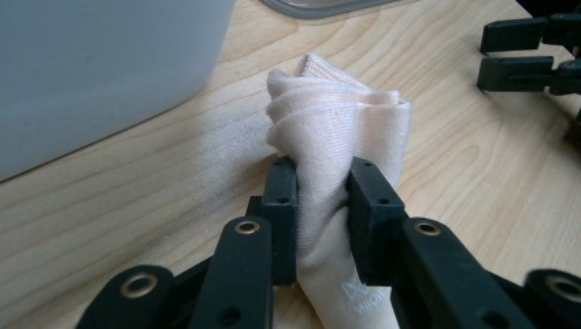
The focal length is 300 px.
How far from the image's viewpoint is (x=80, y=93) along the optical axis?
0.08 meters

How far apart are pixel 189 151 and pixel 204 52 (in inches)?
1.45

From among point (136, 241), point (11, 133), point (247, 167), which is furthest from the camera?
point (247, 167)

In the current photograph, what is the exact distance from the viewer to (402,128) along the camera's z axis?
0.325 ft

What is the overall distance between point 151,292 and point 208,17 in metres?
0.07

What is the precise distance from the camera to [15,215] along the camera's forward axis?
0.09 m

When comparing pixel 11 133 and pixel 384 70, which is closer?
pixel 11 133

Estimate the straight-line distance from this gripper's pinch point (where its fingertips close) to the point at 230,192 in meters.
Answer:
0.03

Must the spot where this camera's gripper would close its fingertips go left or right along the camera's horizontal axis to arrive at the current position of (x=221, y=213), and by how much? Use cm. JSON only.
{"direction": "left", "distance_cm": 3.5}

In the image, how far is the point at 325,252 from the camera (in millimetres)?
88

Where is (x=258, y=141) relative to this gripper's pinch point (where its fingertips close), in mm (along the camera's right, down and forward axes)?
(-24, -12, 16)

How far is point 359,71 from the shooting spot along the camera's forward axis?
17.6 centimetres

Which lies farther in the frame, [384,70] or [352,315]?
[384,70]

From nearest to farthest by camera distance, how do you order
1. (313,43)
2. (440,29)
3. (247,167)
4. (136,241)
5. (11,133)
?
(11,133), (136,241), (247,167), (313,43), (440,29)

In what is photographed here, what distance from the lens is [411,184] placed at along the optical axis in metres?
0.15

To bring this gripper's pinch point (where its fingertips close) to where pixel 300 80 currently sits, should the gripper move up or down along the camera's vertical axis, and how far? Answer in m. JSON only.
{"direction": "up", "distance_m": 0.029}

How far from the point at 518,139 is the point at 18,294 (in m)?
0.28

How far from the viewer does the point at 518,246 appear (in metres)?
0.16

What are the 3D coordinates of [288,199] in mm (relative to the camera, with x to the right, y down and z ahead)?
(-1, 9, 75)

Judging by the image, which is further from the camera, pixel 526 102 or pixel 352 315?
pixel 526 102

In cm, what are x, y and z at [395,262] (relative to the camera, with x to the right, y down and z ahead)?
(2.6, 2.5, 7.5)

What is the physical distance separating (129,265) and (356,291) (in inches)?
2.74

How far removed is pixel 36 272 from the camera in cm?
8.2

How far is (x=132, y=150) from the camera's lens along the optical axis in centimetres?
10.6

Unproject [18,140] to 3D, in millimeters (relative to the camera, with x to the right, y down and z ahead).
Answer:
(-70, -6, 76)

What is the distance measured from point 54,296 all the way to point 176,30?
0.264 ft
